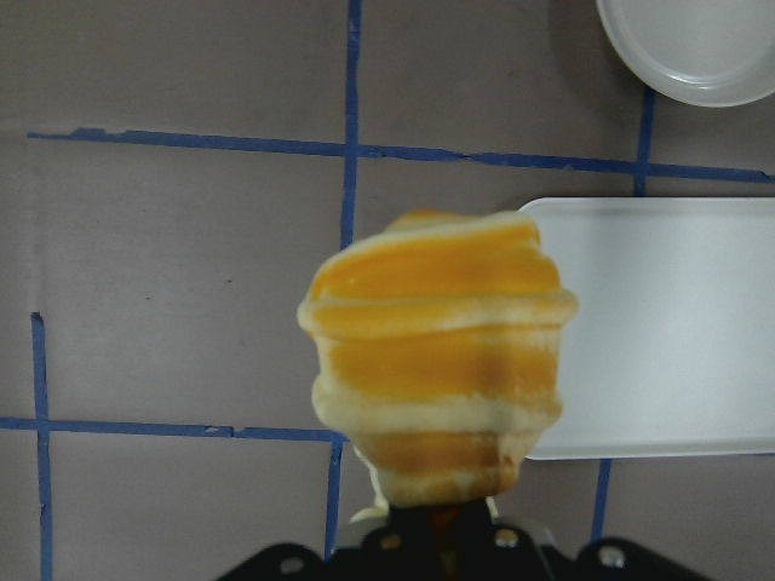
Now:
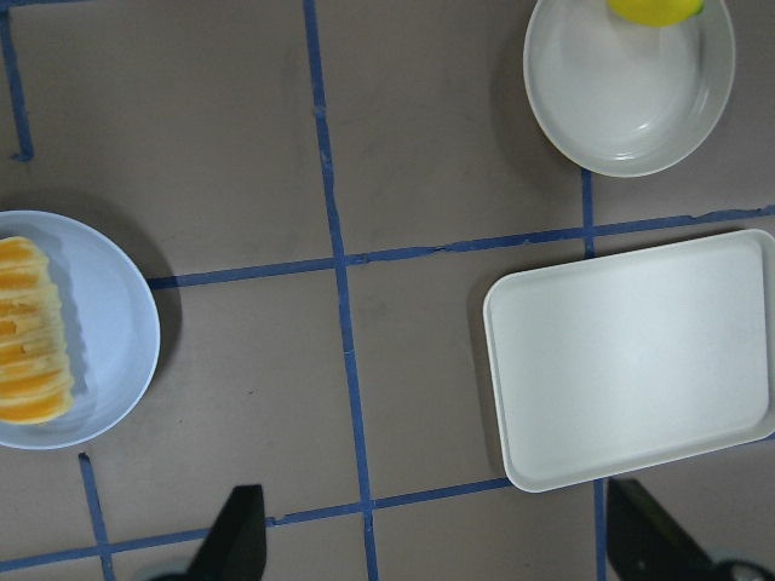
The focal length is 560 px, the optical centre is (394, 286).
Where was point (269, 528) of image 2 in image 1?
[225, 438]
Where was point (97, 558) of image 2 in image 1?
[33, 433]
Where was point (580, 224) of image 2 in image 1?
[633, 158]
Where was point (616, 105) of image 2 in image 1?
[699, 25]
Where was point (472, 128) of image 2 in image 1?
[527, 23]
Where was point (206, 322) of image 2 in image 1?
[193, 192]
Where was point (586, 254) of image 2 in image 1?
[635, 193]
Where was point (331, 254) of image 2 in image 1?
[343, 140]
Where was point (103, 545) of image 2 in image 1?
[42, 420]
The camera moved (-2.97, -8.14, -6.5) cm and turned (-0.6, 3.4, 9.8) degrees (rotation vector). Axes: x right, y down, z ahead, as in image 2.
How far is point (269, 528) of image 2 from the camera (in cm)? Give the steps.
Same point in image 1: (225, 438)
Lens distortion: small
Without the rotation = (225, 438) rotated by (0.6, -3.4, -9.8) degrees = (217, 464)
Shift in y = 464 - 528 = -64 px
Pixels from centre = 464 - 286 = 178 px
Depth = (focal length · move down - pixels from centre · move ahead) / shift = (560 · (-8.14) - 178 · (-6.5)) / (-64) = (-4558.4 - (-1157)) / (-64) = -3401.4 / (-64) = 53.1 cm
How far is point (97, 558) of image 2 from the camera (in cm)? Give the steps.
Same point in image 1: (33, 433)
Lens distortion: small
Without the rotation = (33, 433) rotated by (0.6, -3.4, -9.8) degrees = (17, 497)
Shift in x = 17 - 97 = -80 px
Pixels from centre = 17 - 394 = -377 px
Depth = (focal length · move right - pixels from centre · move ahead) / shift = (560 · (-2.97) - (-377) · (-6.5)) / (-80) = (-1663.2 - 2450.5) / (-80) = -4113.7 / (-80) = 51.4 cm
